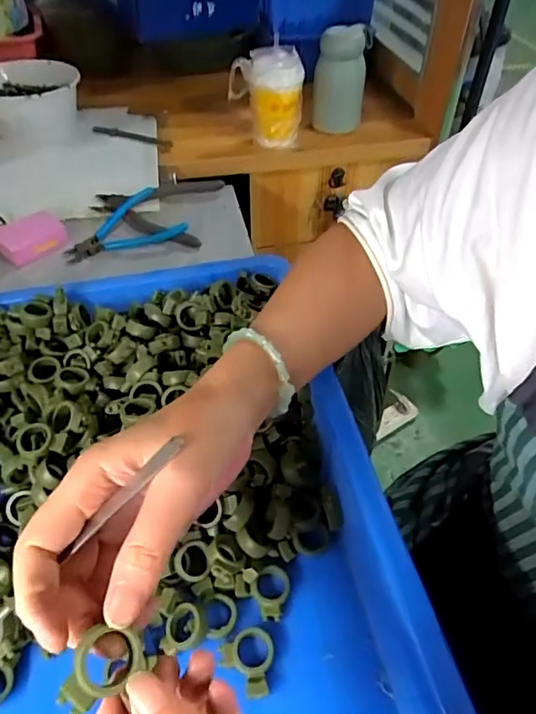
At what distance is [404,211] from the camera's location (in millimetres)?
355

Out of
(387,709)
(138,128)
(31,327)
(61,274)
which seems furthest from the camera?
(138,128)

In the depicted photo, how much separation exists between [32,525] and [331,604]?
0.214 meters

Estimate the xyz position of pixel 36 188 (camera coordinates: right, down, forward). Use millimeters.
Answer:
(-362, -263, 800)

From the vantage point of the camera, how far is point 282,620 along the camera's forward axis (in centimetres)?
34.1

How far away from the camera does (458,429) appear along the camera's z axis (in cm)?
138.1

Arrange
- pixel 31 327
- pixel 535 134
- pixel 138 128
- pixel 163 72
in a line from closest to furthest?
1. pixel 535 134
2. pixel 31 327
3. pixel 138 128
4. pixel 163 72

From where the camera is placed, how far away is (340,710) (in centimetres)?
31.0

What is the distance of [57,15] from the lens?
986 mm

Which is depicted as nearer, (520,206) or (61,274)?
(520,206)

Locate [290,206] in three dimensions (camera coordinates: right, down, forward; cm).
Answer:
(3.9, -26.4, 89.6)

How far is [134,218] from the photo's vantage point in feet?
2.266

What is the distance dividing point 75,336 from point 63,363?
0.084 ft

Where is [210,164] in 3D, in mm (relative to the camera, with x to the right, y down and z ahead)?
(-89, -300, 796)

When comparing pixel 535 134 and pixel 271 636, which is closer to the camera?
pixel 535 134

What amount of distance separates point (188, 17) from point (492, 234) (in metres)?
0.799

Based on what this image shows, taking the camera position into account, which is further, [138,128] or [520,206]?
[138,128]

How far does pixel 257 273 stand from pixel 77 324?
0.559 ft

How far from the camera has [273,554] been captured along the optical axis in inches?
14.41

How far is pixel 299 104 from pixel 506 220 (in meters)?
0.591

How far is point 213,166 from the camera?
0.797m

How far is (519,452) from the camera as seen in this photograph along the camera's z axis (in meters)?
0.301

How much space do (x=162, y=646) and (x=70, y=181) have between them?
2.338 feet
